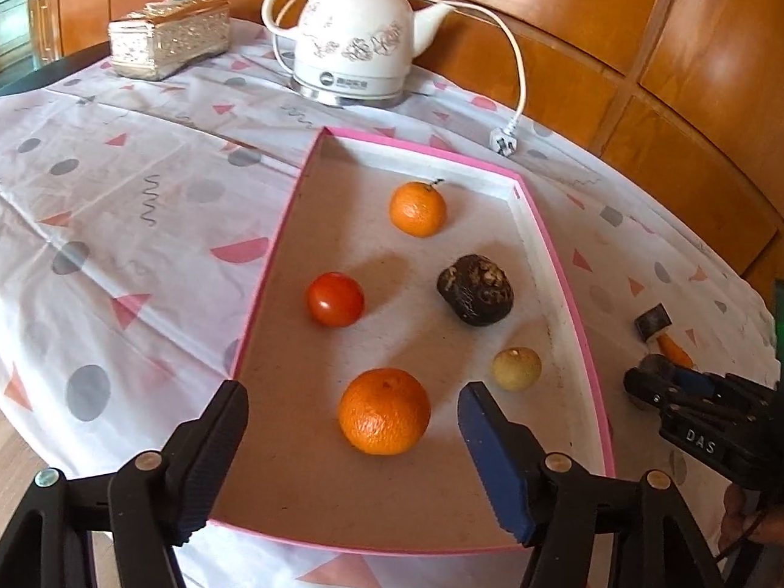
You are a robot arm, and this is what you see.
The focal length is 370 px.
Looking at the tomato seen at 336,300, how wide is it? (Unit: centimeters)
Approximately 2.9 centimeters
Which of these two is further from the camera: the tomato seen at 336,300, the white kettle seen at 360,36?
The white kettle
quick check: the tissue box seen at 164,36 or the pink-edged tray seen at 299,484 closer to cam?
The pink-edged tray
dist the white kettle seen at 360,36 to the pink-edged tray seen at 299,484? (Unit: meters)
Approximately 0.410 meters
